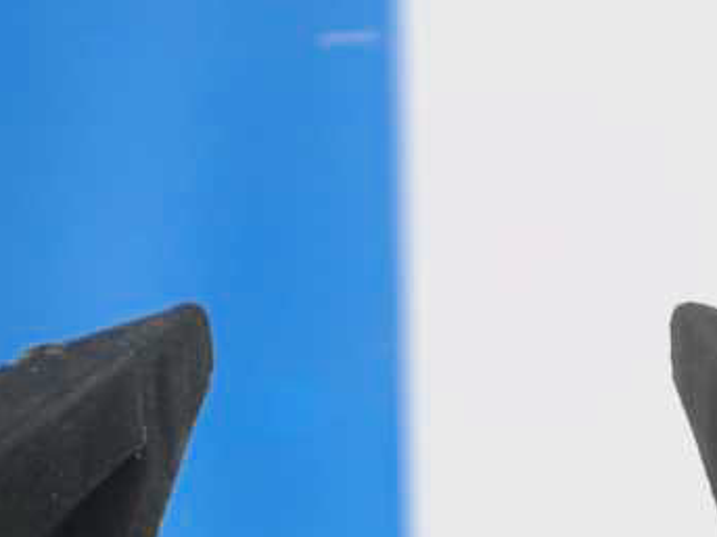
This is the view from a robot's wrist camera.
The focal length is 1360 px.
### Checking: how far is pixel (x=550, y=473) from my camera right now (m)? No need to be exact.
0.29 metres.

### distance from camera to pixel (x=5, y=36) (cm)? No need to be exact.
The camera is 29 centimetres from pixel (x=5, y=36).

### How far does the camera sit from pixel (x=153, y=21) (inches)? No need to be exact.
Looks like 11 inches.

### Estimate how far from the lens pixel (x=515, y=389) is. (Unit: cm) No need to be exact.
29 centimetres from the camera.

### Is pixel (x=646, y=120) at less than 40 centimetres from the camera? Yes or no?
yes

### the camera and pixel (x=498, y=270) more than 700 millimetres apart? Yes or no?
no

